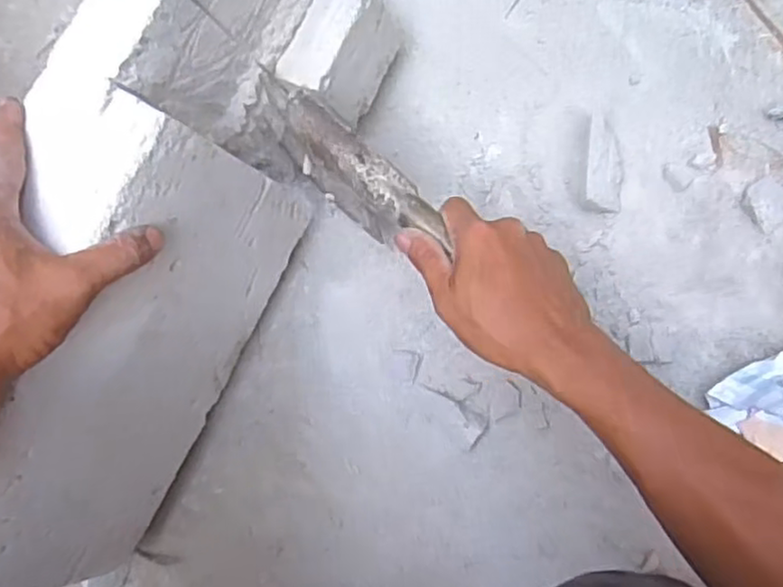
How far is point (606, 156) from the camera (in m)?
0.552
